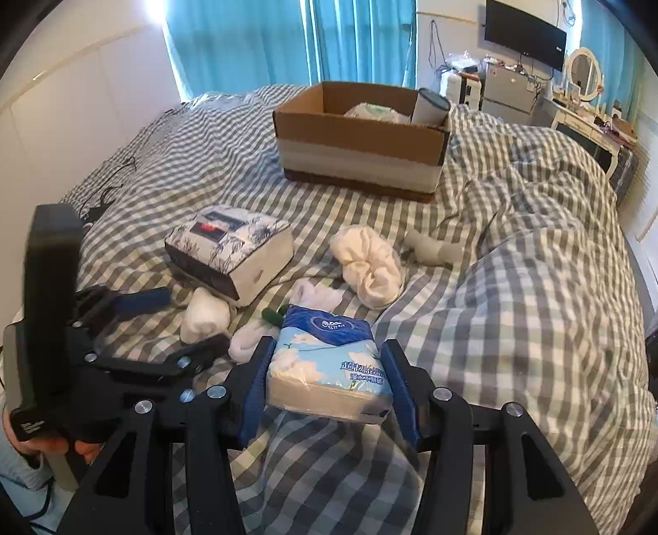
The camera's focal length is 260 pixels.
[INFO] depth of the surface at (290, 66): 62.0in
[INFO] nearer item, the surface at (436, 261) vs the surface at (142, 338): the surface at (142, 338)
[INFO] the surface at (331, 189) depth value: 13.0in
